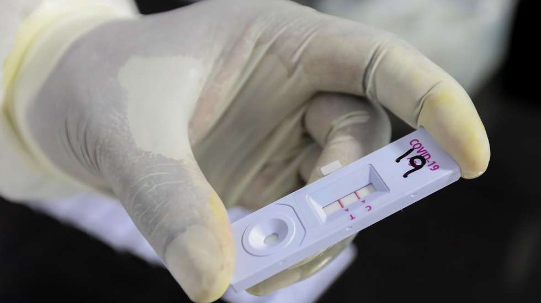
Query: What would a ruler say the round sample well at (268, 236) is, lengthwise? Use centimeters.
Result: 1.5
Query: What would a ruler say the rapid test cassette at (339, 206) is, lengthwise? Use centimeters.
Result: 6.6
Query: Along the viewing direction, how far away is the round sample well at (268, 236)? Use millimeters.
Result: 208
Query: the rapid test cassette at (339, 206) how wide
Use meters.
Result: 0.018
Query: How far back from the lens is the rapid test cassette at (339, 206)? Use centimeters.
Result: 20.9
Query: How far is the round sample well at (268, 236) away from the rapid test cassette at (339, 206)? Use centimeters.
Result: 2.2
